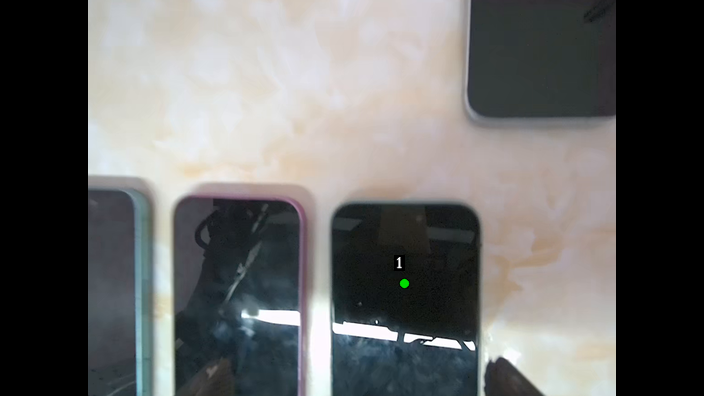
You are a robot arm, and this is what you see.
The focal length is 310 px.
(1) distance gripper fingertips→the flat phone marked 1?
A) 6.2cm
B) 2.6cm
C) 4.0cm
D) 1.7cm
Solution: A
